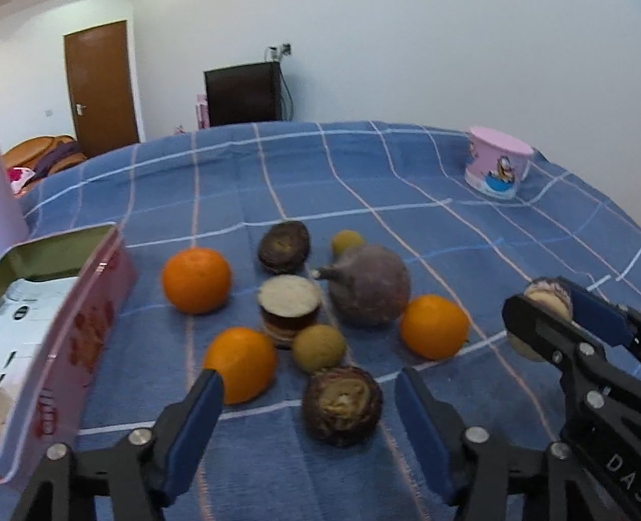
Prompt: Which one is more in the foreground, the surface at (398, 454) or the surface at (390, 346)?
Response: The surface at (398, 454).

Prompt: Which one is more in the foreground, the surface at (253, 34) or the surface at (75, 148)?
Response: The surface at (253, 34).

Prompt: Which one is more in the foreground, the surface at (461, 284) or the surface at (515, 409)?
Response: The surface at (515, 409).

Prompt: Does the surface at (127, 124) sit beyond the 700 centimetres mark from the camera? Write 1 for yes and 0 for no.
Response: 0

